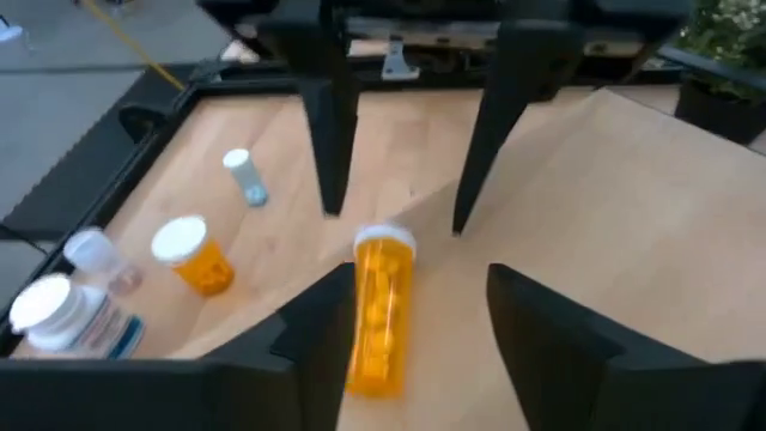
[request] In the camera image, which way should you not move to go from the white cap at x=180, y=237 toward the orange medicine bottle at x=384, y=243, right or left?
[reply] Left
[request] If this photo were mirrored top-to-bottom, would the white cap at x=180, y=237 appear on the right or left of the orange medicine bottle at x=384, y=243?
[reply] Left
